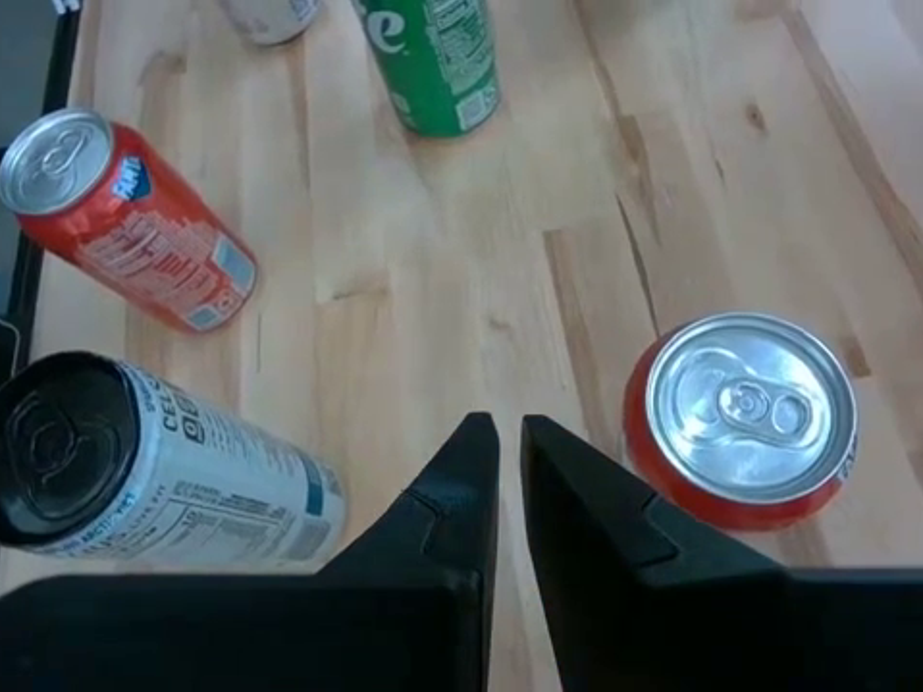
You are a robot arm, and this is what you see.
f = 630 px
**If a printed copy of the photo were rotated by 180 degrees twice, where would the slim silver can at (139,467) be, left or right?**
Left

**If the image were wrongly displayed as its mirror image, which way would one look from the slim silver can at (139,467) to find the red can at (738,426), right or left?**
Left

